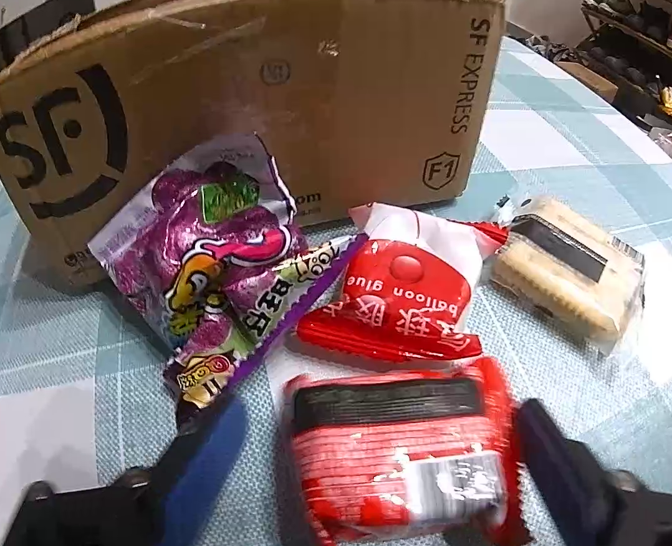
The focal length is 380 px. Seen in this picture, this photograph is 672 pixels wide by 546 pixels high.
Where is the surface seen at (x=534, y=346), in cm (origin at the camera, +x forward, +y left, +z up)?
(12.3, -7.1, -2.6)

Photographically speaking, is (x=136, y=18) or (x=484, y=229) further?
(x=484, y=229)

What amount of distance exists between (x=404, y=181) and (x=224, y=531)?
0.131 metres

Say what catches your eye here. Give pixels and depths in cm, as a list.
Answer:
- checked tablecloth (671,404): 10.2 cm

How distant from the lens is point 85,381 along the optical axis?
0.118 meters

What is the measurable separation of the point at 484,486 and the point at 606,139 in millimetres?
275

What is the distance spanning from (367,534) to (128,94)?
0.127 meters

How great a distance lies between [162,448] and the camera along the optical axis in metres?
0.104

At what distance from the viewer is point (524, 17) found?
1.725 meters

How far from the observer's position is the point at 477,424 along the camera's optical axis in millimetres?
84

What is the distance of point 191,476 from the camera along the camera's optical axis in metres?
0.069

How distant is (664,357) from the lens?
0.115 m

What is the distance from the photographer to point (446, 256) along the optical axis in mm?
116

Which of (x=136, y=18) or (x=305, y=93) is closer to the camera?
(x=136, y=18)

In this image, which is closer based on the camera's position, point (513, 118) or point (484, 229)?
point (484, 229)

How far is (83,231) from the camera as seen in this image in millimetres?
108

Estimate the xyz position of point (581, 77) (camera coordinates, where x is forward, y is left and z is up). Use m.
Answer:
(1.063, -0.871, 0.745)

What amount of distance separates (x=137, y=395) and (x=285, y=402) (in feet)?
0.177
